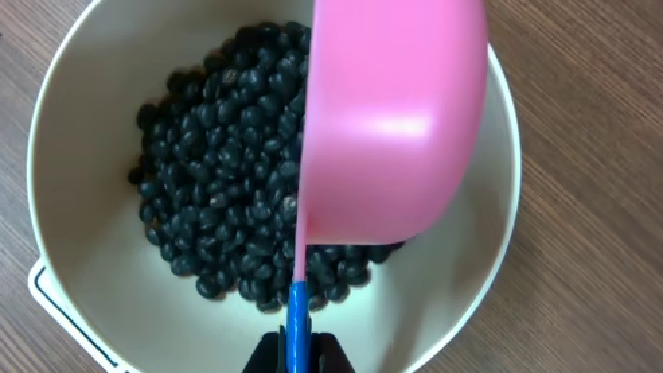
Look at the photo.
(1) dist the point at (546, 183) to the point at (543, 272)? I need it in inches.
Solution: Approx. 1.9 inches
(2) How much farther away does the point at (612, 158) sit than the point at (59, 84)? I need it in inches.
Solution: Approx. 3.8 inches
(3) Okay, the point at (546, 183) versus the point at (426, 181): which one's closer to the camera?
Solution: The point at (426, 181)
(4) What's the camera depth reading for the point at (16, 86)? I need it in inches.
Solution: Approx. 10.0 inches
